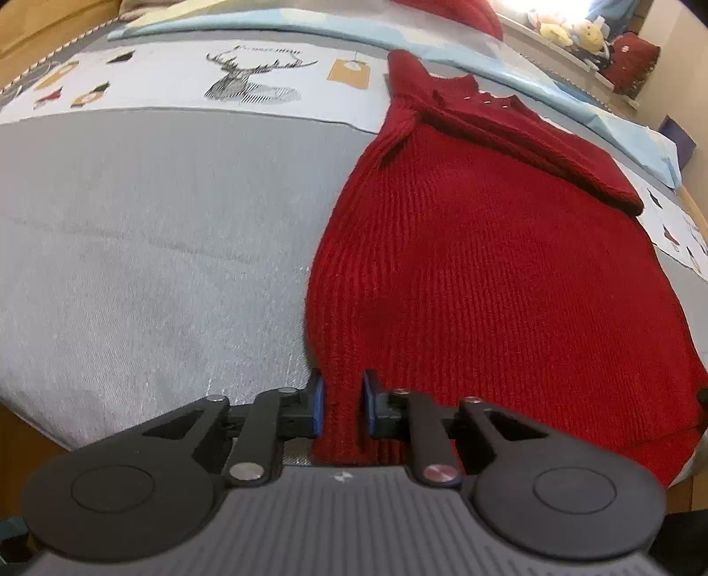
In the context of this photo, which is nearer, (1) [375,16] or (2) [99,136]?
(2) [99,136]

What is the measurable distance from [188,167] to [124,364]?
18.7 cm

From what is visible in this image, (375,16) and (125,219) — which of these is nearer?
(125,219)

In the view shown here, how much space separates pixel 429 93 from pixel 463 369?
37.4 centimetres

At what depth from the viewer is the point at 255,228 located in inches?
9.22

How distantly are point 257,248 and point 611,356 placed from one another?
28.9cm

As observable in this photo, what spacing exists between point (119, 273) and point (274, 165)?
6.46 inches

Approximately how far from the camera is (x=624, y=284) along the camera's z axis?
0.836ft

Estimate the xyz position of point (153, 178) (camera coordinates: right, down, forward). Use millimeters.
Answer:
(-173, -104, 245)

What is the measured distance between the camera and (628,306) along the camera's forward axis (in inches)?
9.28

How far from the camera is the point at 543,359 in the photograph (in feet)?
0.622

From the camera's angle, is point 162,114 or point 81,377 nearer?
point 81,377

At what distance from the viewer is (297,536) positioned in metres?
0.043

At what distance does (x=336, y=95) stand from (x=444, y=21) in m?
0.598

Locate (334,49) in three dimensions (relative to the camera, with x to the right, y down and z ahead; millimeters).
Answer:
(-26, -474, 509)

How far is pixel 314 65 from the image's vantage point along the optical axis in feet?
1.445

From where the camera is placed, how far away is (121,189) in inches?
9.13

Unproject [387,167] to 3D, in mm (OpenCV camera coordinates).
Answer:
(34, -110, 269)

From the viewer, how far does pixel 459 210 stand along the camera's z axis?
255mm

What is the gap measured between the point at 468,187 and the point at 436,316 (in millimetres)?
154

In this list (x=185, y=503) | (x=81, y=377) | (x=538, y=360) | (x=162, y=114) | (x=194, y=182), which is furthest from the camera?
(x=162, y=114)

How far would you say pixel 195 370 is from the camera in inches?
6.69

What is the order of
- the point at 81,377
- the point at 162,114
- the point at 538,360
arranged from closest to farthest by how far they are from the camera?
the point at 81,377 < the point at 538,360 < the point at 162,114
